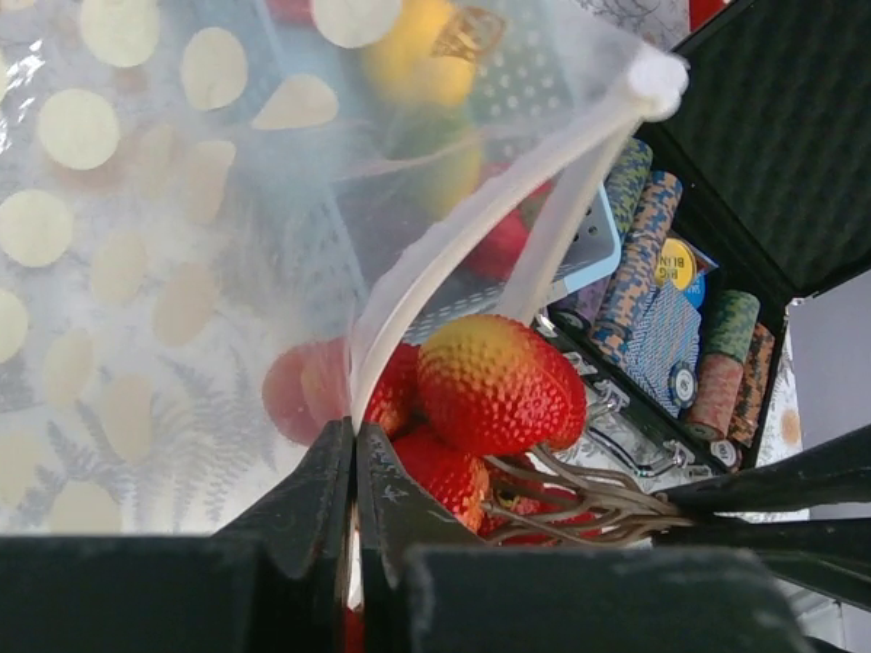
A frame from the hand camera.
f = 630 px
camera to the food at (502,391) distance pls
(Unit: millimeters) The camera is 151 mm from the food at (502,391).
Give your best guess for how wide the food at (502,391) is. (Unit: millimeters) Approximately 37 mm.
